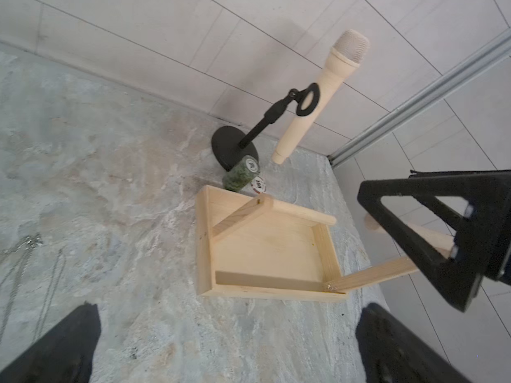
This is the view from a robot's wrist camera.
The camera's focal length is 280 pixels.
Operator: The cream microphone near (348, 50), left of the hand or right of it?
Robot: Right.
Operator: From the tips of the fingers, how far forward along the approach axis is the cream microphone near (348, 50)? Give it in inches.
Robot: 13.6 in.
